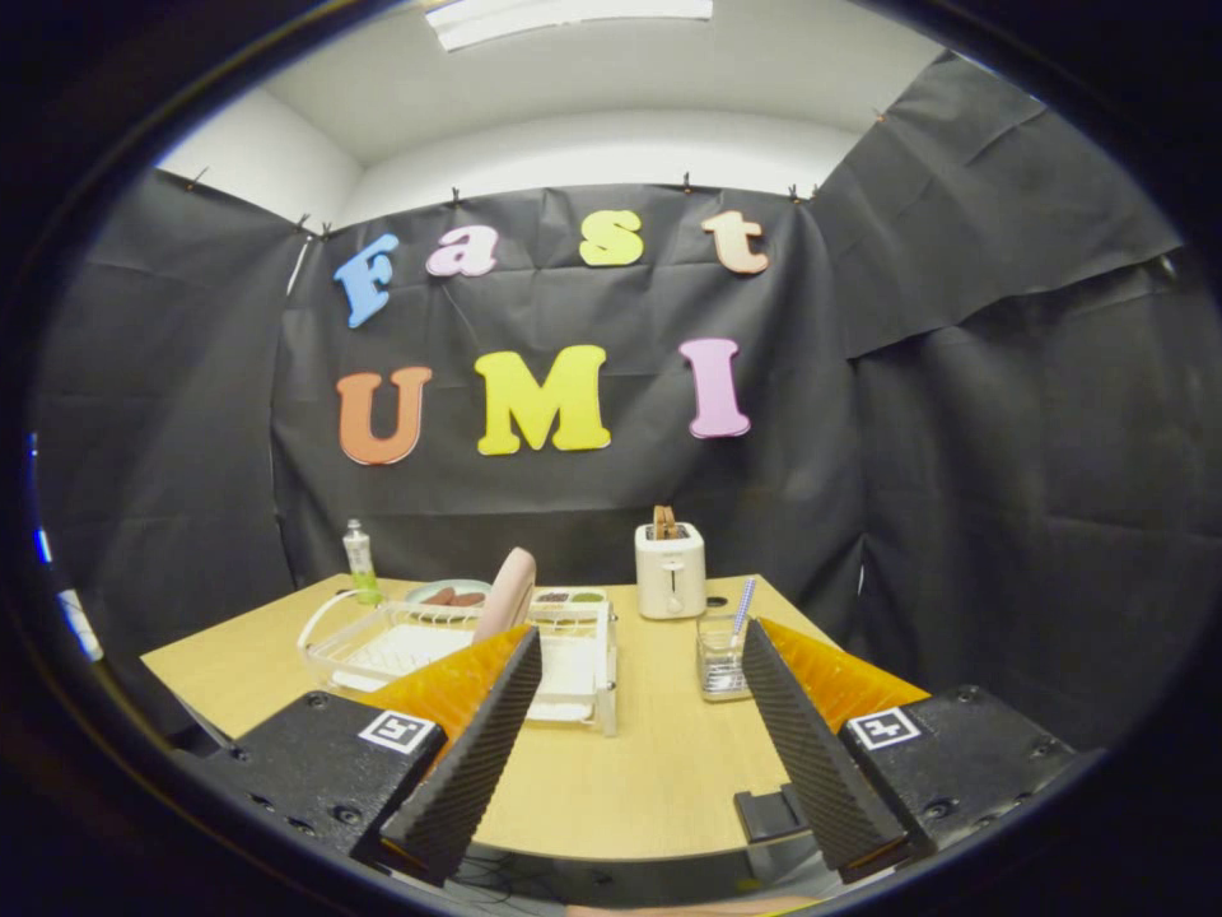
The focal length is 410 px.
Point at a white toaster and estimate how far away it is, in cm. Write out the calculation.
Location: (668, 555)
Edge pixels: (637, 572), (705, 569)
Span in pixels = sqrt((705 - 637)**2 + (572 - 569)**2) = 68 px
Actual span ~ 12.1 cm
Distance from the camera = focal length * actual span / span in pixels = 410 * 12.1 / 68 = 73.0 cm
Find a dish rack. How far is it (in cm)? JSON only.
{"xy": [409, 634], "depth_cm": 55.9}
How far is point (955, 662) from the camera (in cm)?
59.2
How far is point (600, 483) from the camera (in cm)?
103.4
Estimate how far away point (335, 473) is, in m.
0.951
